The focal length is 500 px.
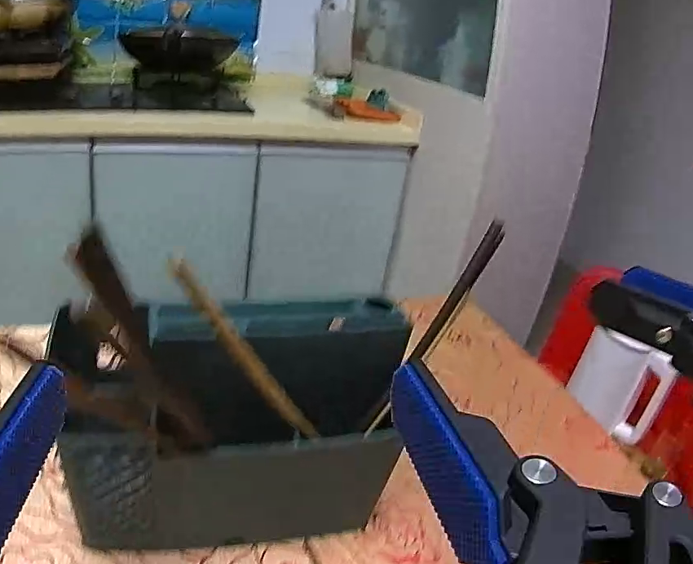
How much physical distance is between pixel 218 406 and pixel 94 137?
33.51 inches

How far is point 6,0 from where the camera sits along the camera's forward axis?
2.646 feet

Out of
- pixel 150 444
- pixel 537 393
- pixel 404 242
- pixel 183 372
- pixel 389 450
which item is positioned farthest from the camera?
pixel 404 242

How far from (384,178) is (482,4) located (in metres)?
0.484

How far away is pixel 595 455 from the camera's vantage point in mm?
461

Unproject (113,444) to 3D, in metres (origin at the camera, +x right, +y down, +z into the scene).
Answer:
(-0.114, 0.086, 0.228)

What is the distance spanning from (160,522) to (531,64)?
0.980 metres

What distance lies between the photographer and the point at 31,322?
1061 mm

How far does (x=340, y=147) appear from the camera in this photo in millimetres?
1134

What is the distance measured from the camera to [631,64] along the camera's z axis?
6.157 ft

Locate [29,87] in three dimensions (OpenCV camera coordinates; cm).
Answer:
(-81.5, -51.3, 105.8)

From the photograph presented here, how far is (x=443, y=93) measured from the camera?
3.542 ft

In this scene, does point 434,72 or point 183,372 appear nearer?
point 183,372

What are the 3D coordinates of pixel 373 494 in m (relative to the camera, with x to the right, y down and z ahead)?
(0.025, 0.146, 0.328)

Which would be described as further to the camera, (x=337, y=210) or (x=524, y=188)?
(x=337, y=210)

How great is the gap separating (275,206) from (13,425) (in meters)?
1.090

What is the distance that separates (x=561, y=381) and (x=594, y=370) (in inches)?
8.60

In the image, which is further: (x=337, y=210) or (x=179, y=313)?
(x=337, y=210)

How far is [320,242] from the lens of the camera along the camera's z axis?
1239 mm

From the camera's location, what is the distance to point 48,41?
906 mm

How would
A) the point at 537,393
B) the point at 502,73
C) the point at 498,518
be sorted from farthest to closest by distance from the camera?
the point at 502,73 → the point at 537,393 → the point at 498,518

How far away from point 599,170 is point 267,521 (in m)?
2.363

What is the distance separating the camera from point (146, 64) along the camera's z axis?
3.559ft
